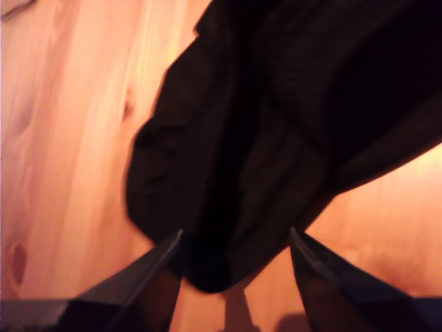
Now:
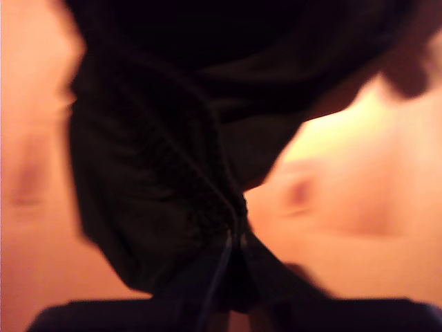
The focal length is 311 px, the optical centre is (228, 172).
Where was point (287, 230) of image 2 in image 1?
out of view
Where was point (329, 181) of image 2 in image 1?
out of view
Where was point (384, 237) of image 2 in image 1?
out of view
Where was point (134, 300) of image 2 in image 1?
on the gripper
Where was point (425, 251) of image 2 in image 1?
out of view
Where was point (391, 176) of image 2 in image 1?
out of view
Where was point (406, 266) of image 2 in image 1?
out of view
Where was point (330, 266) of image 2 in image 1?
out of view
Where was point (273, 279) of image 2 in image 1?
on the gripper
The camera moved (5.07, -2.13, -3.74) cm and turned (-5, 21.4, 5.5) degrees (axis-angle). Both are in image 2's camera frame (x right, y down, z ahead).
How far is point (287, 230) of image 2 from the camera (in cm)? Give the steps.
Match in image 1: out of view, so can't triangulate
Depth ≈ 19.3 cm
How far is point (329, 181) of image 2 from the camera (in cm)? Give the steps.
Match in image 1: out of view, so can't triangulate
Depth ≈ 18.9 cm
